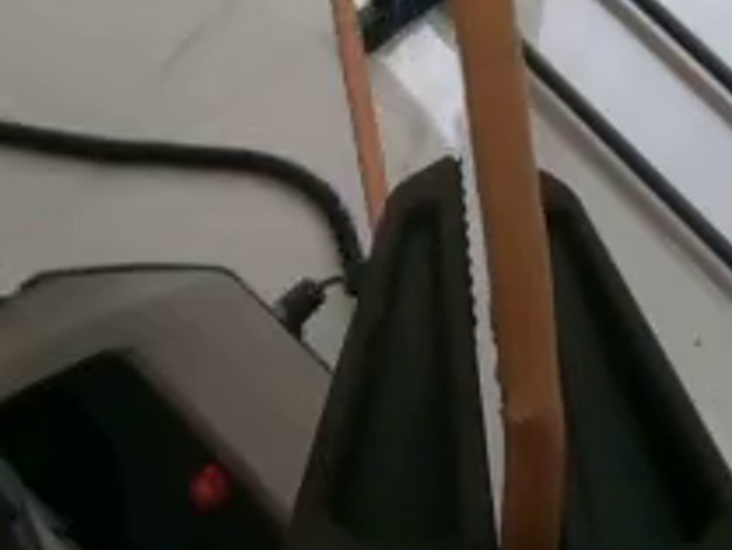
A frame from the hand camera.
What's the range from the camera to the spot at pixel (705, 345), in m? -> 1.21 metres
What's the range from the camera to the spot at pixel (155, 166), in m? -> 1.24 metres
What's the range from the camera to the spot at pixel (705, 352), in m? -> 1.21 metres
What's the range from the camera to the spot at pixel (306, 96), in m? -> 1.28 metres
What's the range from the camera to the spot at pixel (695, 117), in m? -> 1.28 metres
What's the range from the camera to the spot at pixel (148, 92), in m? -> 1.27 metres
